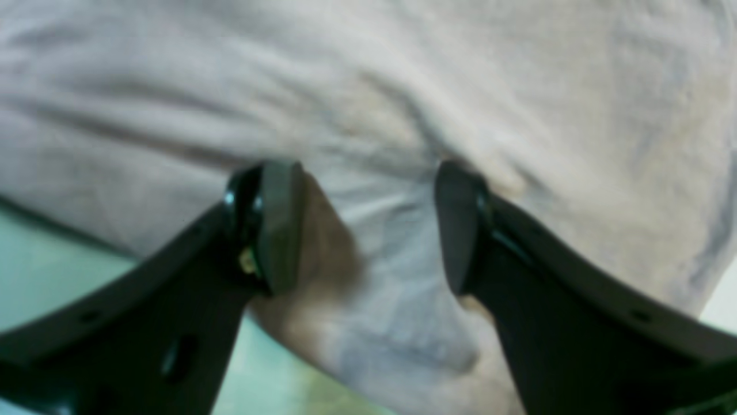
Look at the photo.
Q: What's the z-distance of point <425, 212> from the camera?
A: roughly 4.1 inches
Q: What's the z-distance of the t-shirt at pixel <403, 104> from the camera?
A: roughly 4.2 inches
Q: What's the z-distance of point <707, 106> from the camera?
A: roughly 4.3 inches
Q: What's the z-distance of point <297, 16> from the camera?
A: roughly 4.1 inches
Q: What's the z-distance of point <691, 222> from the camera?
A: roughly 4.1 inches
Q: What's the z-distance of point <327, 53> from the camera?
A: roughly 4.1 inches
